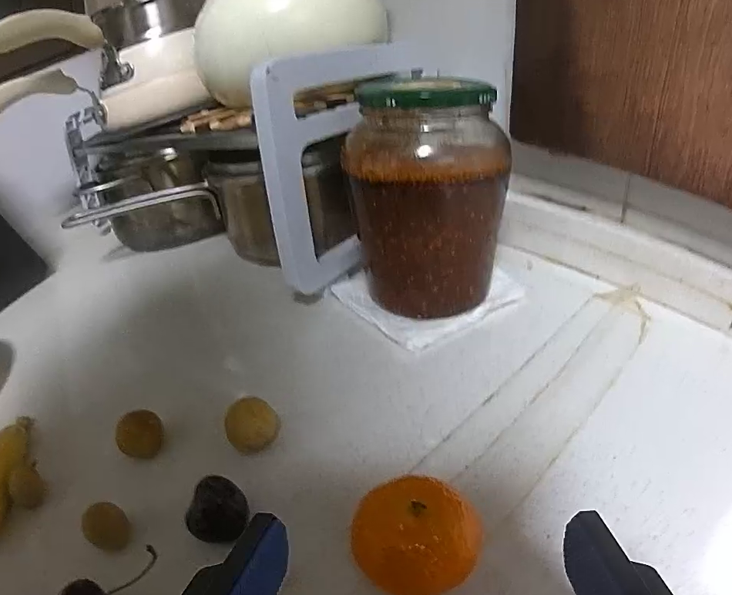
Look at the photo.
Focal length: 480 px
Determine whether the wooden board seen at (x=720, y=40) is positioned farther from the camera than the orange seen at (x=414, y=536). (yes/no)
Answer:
Yes.
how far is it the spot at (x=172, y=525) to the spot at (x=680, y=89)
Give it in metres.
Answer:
Roughly 0.368 metres.
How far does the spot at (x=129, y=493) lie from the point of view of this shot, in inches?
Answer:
Roughly 8.3 inches.
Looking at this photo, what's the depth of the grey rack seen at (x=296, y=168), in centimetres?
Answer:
Roughly 28.8 centimetres.
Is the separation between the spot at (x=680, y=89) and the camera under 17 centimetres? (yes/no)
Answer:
No.
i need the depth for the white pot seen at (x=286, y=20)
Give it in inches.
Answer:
Roughly 11.7 inches.
